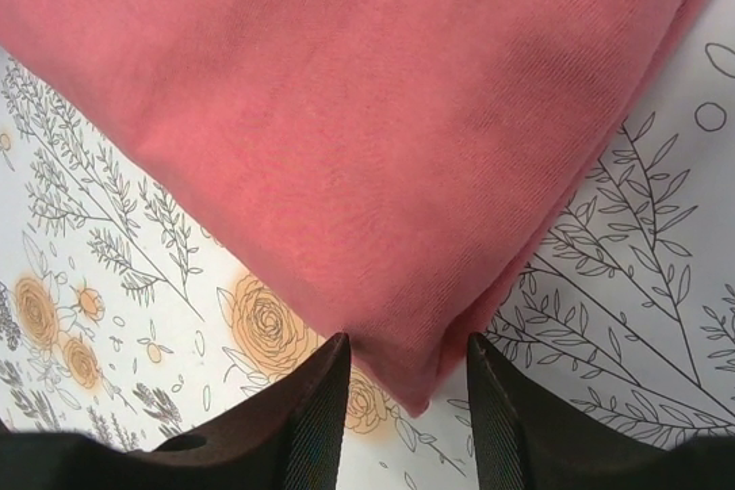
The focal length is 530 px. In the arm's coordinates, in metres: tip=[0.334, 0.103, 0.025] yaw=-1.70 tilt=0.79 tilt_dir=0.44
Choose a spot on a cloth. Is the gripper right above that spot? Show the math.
Cloth: at (337, 104)
Going straight down, the gripper lands at: (407, 345)
Gap right in the image ≈ -0.021 m
Gap up in the image ≈ 0.065 m
Image right, in the arm's axes = (cos(yaw), sin(yaw)) = (cos(-1.70), sin(-1.70)) = (-0.129, -0.992)
Image up, in the arm's axes = (-sin(yaw), cos(yaw)) = (0.992, -0.129)
Move = gap right × image right + gap up × image up = -0.021 × (-0.129, -0.992) + 0.065 × (0.992, -0.129) = (0.067, 0.012) m
Target = tip + move = (0.334, 0.103) + (0.067, 0.012) = (0.401, 0.115) m
Distance to move = √(0.067² + 0.012²) = 0.068 m
Lined up (within 0.02 m)? 0.068 ≥ 0.02, so no
